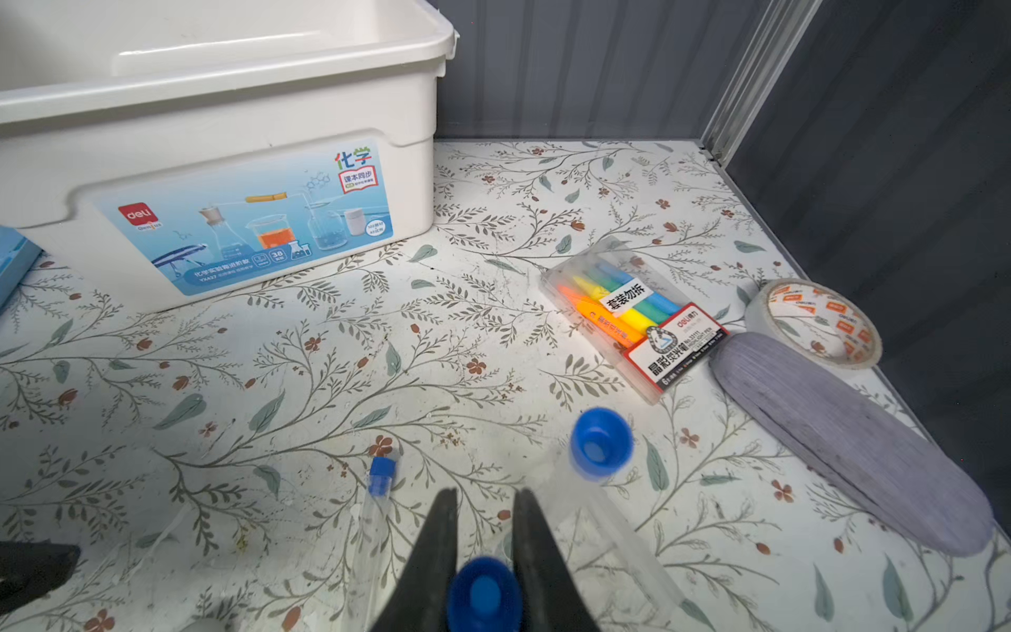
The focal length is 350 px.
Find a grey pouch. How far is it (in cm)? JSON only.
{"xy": [896, 475], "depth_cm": 21.4}
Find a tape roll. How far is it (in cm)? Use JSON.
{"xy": [798, 312], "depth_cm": 33.4}
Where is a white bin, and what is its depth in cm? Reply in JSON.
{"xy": [212, 132], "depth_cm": 22.2}
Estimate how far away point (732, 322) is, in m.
0.324
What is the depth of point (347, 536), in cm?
21.9
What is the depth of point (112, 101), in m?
0.185
